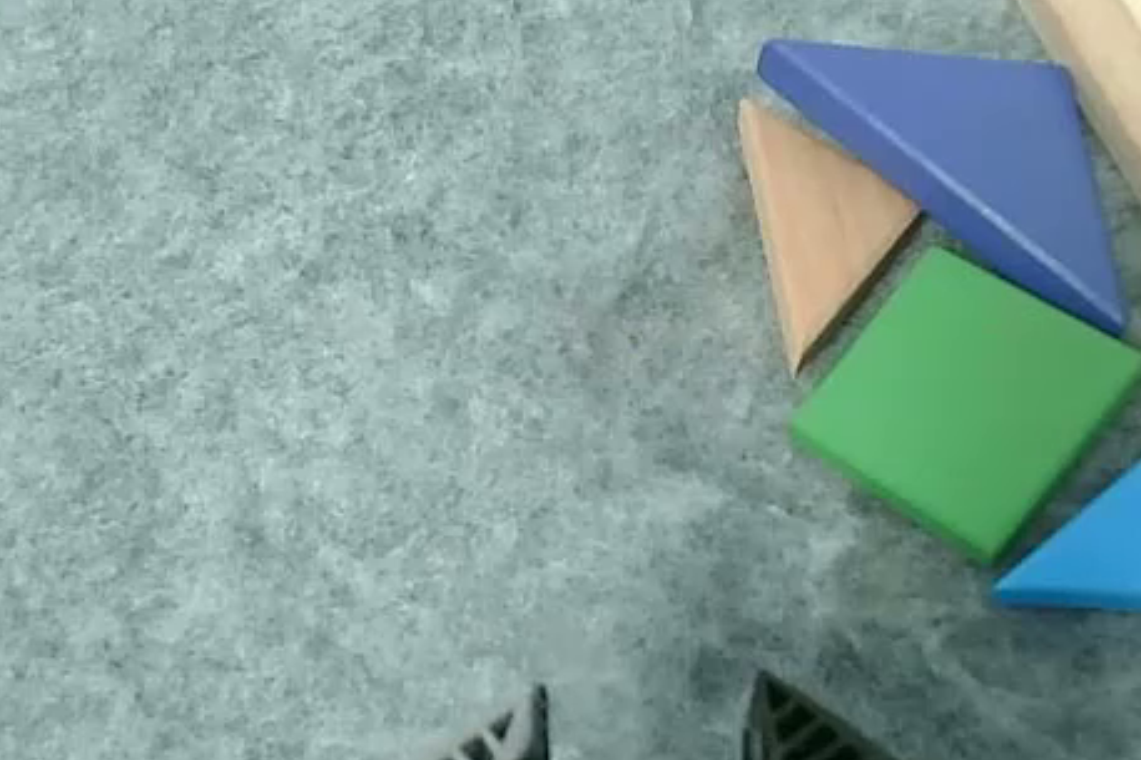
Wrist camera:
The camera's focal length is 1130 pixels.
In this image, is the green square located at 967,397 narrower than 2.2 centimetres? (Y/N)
N.
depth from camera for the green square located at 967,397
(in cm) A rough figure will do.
About 15 centimetres.
